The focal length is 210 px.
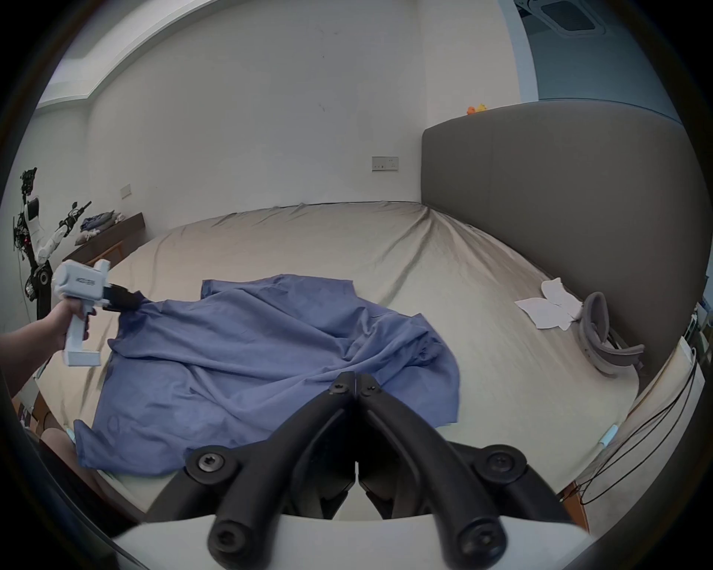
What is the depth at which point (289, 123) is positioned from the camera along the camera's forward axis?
101.8 cm

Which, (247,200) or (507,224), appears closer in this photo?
(507,224)

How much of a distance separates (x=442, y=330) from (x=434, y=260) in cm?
26.5

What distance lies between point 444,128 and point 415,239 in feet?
2.368

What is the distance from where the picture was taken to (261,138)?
1040 mm

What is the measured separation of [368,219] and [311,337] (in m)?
0.730

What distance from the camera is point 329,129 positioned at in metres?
1.074

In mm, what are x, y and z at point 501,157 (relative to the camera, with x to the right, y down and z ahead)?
(501, -440, 526)

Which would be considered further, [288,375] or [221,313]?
[221,313]

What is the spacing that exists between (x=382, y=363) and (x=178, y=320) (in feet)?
1.207

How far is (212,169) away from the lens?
3.541 feet

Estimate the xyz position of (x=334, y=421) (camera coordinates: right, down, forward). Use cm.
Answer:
(-0.9, 5.2, 6.9)

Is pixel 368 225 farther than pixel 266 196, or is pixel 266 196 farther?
pixel 266 196

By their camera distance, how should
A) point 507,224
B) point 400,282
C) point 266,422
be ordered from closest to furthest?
point 266,422 < point 400,282 < point 507,224

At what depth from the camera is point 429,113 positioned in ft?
3.382

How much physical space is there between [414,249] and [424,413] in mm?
487

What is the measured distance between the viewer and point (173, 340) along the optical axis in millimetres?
259

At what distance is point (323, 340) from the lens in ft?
0.915

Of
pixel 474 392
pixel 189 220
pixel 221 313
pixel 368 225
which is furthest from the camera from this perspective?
pixel 189 220

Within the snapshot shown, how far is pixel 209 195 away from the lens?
1.164 metres

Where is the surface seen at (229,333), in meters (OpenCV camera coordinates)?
(-0.200, 0.076, 0.287)

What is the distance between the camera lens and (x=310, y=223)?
2.911ft

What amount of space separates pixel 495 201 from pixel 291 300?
29.60 inches
